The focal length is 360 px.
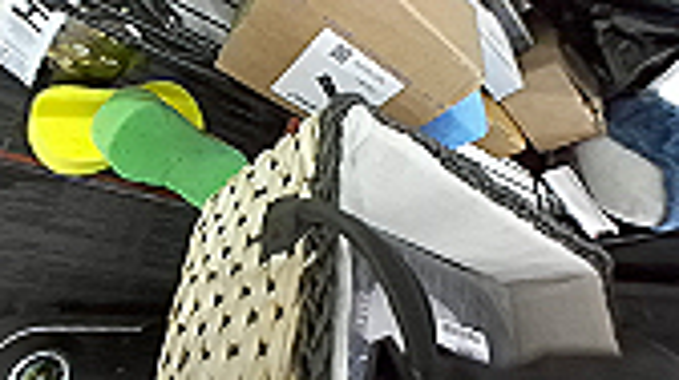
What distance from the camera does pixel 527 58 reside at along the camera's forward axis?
39.7 centimetres

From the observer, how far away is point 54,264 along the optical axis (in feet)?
2.086

